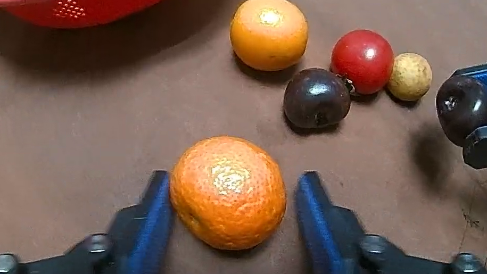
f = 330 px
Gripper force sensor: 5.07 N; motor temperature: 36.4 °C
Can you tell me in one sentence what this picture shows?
A mandarin sits between the blue and black fingers of a gripper on a brown surface, with several other small round fruits and part of a red container with holes farther back.
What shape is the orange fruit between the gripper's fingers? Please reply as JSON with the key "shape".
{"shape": "round, slightly flattened"}
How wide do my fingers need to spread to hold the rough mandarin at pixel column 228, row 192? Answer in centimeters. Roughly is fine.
4 centimetres
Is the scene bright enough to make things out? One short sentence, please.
Yes, the scene is lit well enough to see the objects clearly, with shiny highlights on some of them.
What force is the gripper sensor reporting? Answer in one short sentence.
The gripper force sensor reads 5.07 N.
